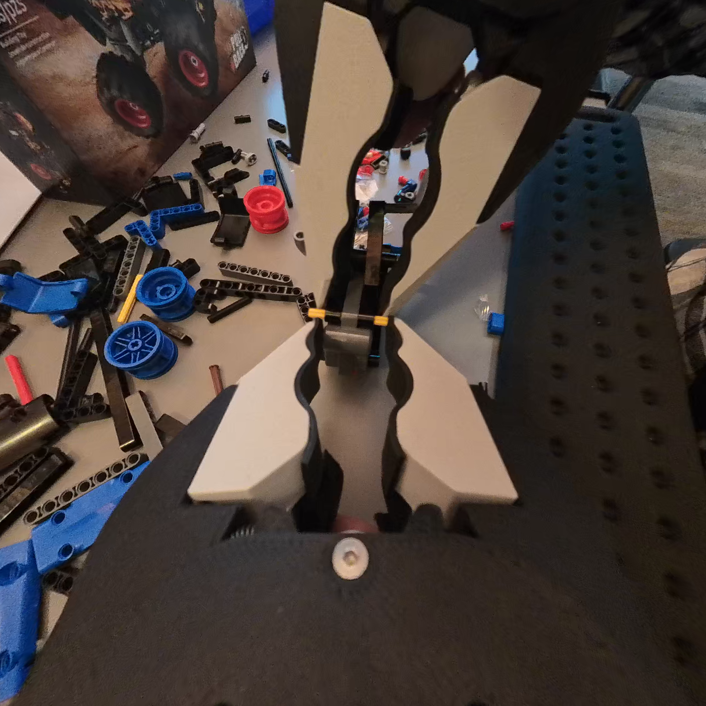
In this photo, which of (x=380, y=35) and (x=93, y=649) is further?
(x=380, y=35)

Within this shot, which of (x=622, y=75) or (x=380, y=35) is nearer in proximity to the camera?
(x=380, y=35)

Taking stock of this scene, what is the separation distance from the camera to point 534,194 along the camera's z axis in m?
0.23

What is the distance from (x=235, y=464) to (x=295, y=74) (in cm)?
11.5

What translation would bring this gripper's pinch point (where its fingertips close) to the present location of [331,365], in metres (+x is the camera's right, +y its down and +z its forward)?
(-0.011, 0.022, 0.003)

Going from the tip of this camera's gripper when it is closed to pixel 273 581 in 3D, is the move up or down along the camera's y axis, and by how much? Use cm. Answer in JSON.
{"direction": "down", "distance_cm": 5.1}

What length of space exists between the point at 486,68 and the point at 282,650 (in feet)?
0.50

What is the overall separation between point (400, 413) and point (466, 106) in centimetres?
9.8

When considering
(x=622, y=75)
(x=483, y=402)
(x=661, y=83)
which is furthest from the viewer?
(x=661, y=83)

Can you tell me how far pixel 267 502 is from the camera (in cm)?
6.5

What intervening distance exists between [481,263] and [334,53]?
0.563 ft

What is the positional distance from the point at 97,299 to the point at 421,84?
222 millimetres

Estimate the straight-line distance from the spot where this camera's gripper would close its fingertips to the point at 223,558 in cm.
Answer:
11.6

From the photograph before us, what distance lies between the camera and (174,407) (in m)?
0.17

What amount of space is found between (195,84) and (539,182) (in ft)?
1.05

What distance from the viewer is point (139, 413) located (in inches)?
6.48

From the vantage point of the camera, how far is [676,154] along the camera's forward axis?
1.46m

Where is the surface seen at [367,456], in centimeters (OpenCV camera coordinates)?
(0.8, 5.7, 16.3)

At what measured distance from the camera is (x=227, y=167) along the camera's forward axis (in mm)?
269

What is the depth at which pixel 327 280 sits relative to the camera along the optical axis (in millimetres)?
134

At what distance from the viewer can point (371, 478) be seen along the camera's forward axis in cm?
15.8

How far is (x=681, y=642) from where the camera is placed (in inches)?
4.56

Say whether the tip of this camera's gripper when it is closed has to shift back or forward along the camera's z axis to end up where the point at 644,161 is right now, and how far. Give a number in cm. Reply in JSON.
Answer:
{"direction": "forward", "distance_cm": 9.4}

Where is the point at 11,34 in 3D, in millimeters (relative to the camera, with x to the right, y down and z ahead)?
(-185, -173, 161)

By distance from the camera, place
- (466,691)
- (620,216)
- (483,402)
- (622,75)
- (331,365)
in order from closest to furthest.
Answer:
(466,691) → (483,402) → (331,365) → (620,216) → (622,75)

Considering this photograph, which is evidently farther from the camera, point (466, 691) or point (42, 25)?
point (42, 25)

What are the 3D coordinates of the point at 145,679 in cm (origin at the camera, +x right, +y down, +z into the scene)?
(-2.7, 4.2, 3.8)
